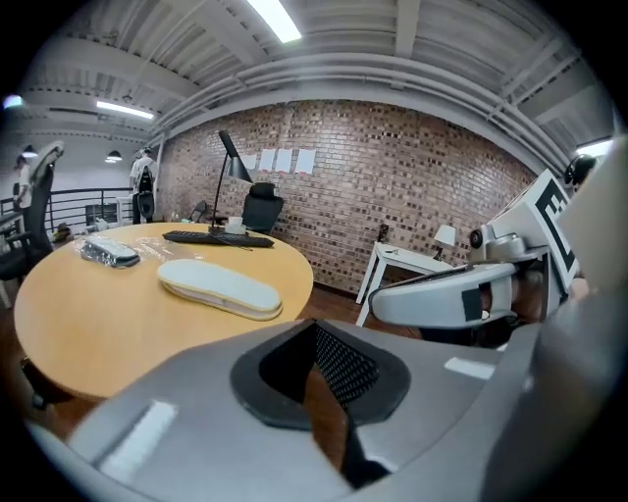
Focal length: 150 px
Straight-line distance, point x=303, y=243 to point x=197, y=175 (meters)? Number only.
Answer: 2.47
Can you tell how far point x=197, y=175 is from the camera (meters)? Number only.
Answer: 2.20
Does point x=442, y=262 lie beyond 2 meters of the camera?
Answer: Nope.
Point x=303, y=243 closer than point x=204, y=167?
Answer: Yep.
